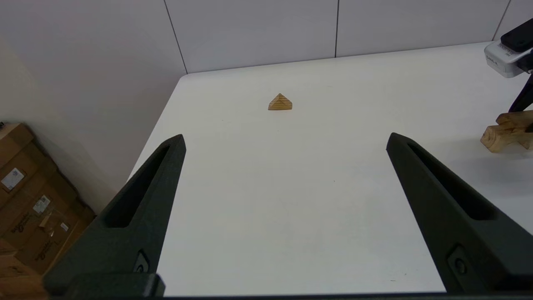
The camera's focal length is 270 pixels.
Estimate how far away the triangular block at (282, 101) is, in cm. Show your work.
Actual size ≈ 4.1 cm
Endpoints: (270, 101), (291, 101)
Apparent size = 291 - 270 = 21 px
Depth = focal length × actual size / apparent size = 270 × 4.1 / 21 = 52.7 cm
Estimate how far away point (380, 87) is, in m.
0.568
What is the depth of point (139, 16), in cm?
63.4
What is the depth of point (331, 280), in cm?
28.4
